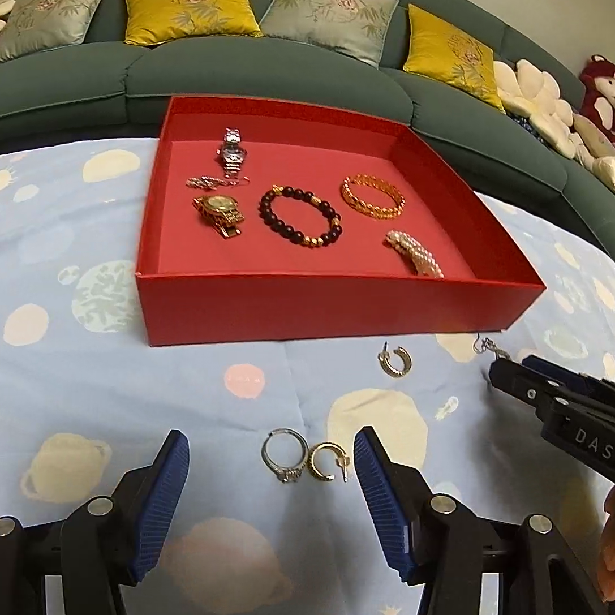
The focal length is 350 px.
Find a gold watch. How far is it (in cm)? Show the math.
Location: (222, 214)
Edges: (208, 223), (236, 200)
Size in the image = √((236 − 208)² + (223 − 200)²) = 36 px
True size ≈ 2.3 cm
Depth = focal length × true size / size in the image = 350 × 2.3 / 36 = 22.4 cm
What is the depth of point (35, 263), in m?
0.181
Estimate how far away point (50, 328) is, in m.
0.160
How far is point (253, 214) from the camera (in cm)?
23.4
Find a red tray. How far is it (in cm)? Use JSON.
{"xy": [253, 285], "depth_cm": 13.8}
